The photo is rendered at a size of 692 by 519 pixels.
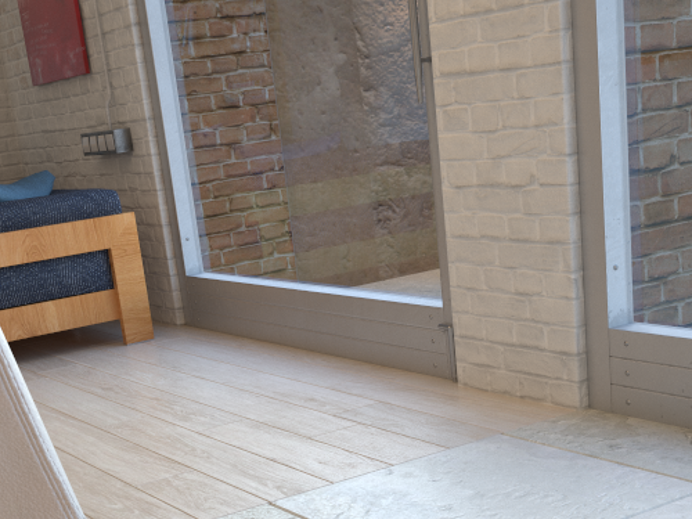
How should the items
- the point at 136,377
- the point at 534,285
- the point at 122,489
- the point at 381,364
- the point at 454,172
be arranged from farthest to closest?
the point at 136,377, the point at 381,364, the point at 454,172, the point at 534,285, the point at 122,489

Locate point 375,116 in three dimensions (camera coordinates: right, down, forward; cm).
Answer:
(9, -44, 405)

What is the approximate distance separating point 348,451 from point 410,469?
0.87 feet

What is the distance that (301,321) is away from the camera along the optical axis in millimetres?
4550

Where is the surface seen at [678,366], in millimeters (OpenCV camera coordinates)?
(816, 262, 3001)

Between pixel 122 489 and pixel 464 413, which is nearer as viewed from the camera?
pixel 122 489

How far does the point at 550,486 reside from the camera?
2.67 m

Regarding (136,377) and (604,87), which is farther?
(136,377)

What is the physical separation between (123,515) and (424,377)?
1.36 metres

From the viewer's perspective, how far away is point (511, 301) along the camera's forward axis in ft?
11.3

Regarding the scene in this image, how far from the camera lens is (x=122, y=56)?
5403 millimetres

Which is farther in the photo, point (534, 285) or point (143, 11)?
point (143, 11)

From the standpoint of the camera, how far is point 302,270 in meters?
4.61

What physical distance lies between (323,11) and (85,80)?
6.40 feet

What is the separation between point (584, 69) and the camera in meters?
3.15

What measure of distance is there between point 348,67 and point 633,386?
1557 mm

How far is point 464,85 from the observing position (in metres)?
3.50

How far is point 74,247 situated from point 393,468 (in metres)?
2.43

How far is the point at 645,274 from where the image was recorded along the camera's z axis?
3144 mm

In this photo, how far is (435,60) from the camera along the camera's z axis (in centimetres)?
359

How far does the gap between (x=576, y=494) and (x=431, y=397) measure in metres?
1.04

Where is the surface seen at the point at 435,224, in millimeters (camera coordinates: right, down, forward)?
(276, -100, 3866)

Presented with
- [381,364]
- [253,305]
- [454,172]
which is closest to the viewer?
[454,172]
